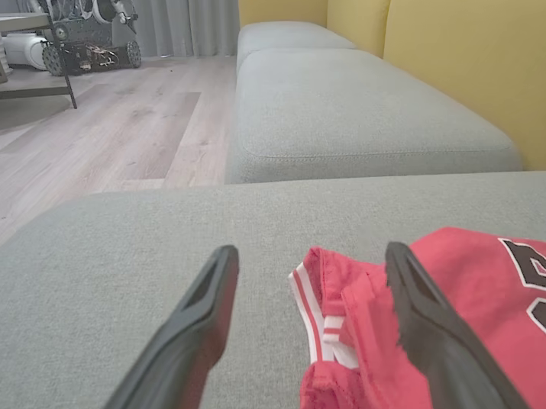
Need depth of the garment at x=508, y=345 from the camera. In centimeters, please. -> Its depth is about 19.3 cm.
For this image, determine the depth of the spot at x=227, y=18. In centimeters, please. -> About 349.1 cm.
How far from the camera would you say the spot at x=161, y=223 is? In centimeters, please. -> It's roughly 40.1 cm from the lens.
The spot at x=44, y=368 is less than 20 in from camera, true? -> Yes
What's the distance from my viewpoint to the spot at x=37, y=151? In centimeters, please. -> I'd say 161.1 cm.
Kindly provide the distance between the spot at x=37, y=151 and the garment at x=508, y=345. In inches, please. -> Around 71.4 in, point to point.
